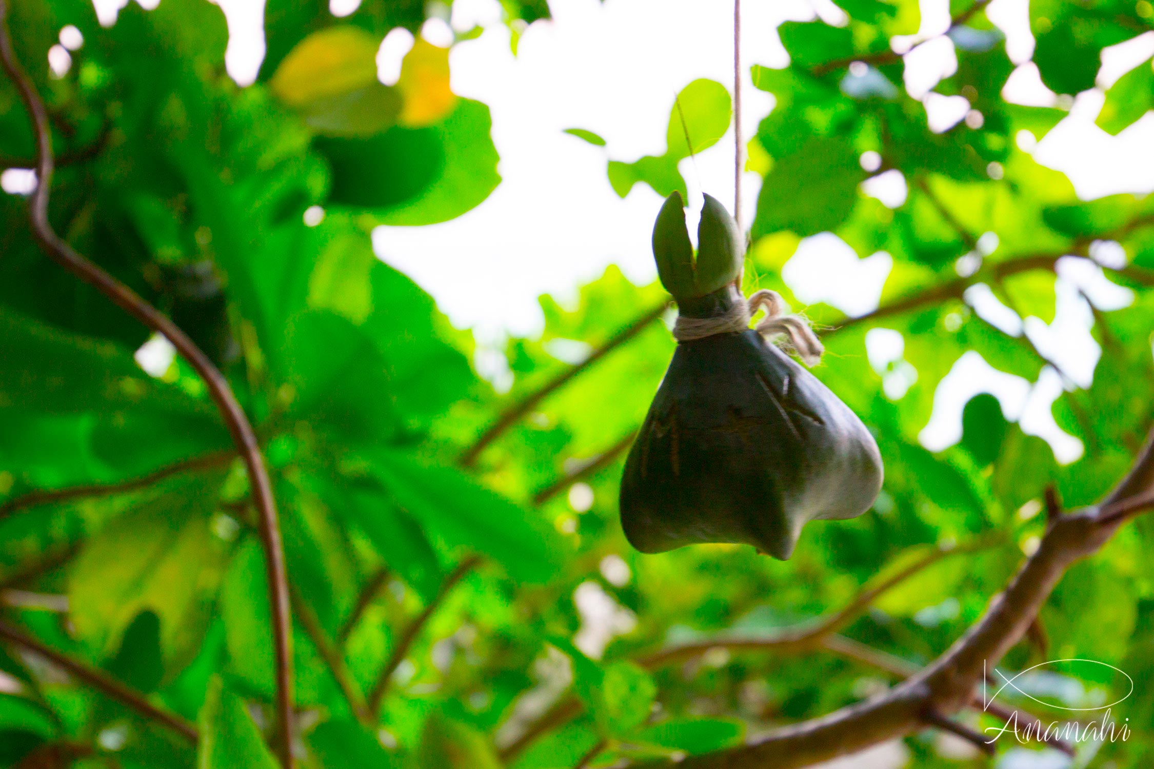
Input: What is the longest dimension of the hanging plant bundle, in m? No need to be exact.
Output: 0.12 meters.
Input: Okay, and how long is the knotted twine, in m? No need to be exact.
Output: 0.05 meters.
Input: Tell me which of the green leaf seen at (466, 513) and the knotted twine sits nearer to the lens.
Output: The knotted twine.
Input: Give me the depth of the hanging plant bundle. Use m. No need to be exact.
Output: 0.33 meters.
